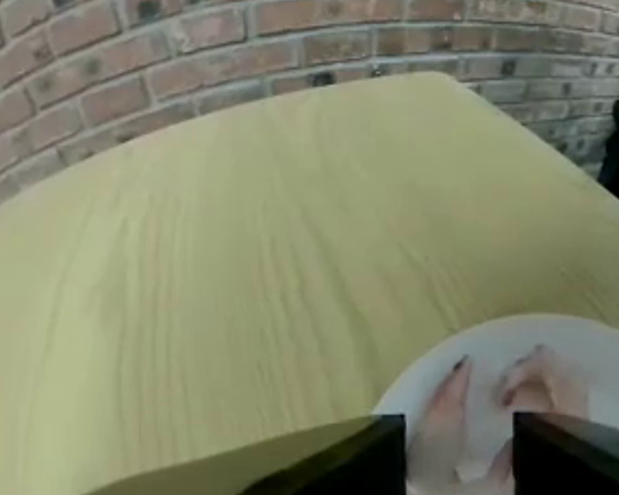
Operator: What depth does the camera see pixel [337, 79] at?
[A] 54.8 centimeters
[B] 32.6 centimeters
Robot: A
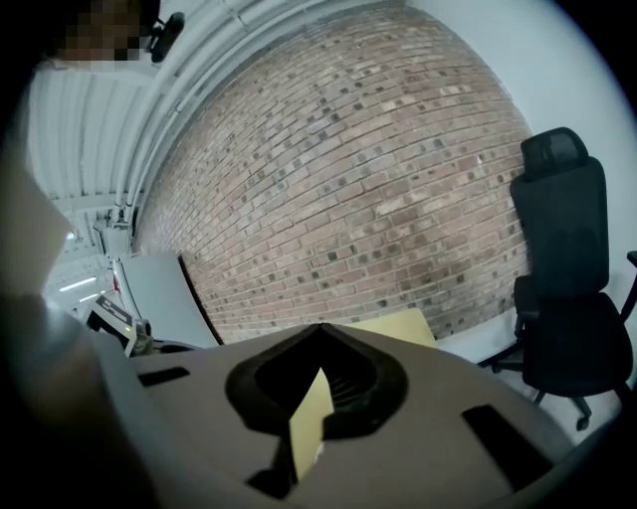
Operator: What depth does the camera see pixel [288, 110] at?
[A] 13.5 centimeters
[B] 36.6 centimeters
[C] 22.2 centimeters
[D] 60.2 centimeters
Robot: D
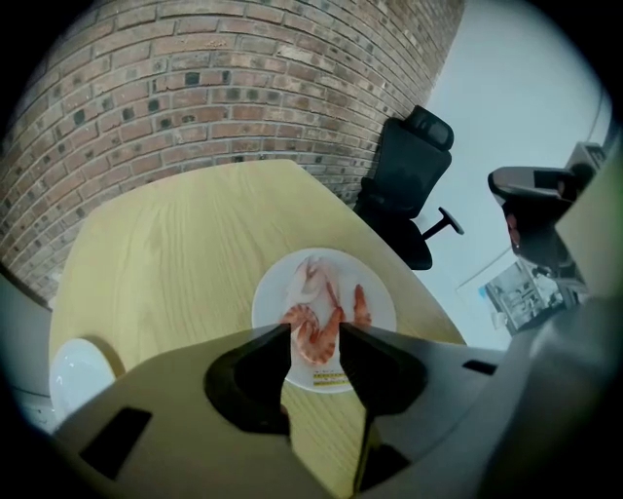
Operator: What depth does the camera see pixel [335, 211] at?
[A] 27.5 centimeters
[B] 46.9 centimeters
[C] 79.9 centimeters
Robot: A
